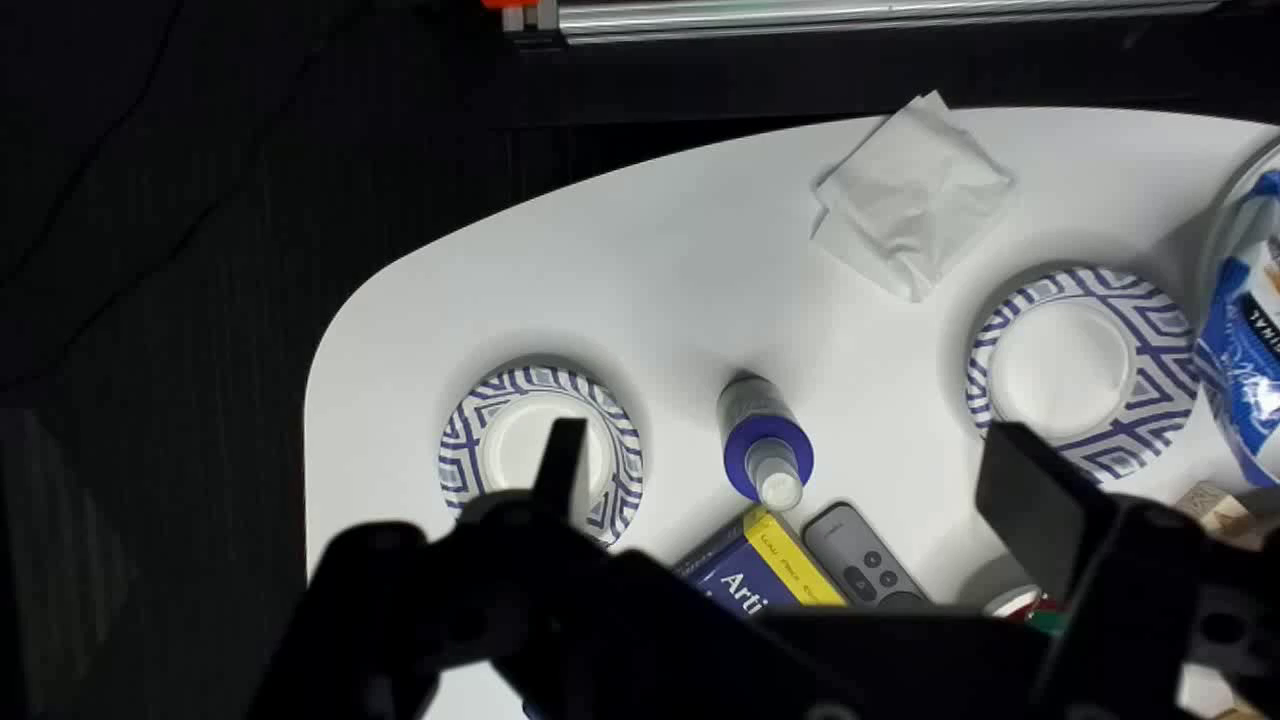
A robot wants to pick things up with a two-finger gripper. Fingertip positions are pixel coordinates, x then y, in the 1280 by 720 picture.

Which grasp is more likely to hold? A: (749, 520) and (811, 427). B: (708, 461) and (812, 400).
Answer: A

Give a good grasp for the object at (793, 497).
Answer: [[721, 496], [823, 434]]

